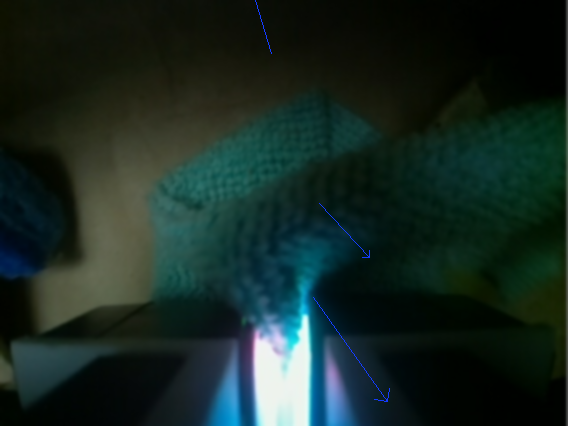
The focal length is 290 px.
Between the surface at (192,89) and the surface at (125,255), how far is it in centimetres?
About 5.4 cm.
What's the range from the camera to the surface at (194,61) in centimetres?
Its depth is about 8.4 cm.
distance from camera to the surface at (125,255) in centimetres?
The surface at (125,255) sits about 8.9 cm away.
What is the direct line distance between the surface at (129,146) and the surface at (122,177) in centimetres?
Estimated: 1.0 cm.
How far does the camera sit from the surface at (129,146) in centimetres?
Looks like 8.7 cm.
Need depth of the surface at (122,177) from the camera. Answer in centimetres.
The surface at (122,177) sits about 8.8 cm away.
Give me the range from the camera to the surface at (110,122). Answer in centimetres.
Somewhere near 8.6 cm.
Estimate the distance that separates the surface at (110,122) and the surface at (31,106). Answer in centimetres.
Straight line: 2.8 cm.
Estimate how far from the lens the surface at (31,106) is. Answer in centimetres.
The depth is 8.5 cm.
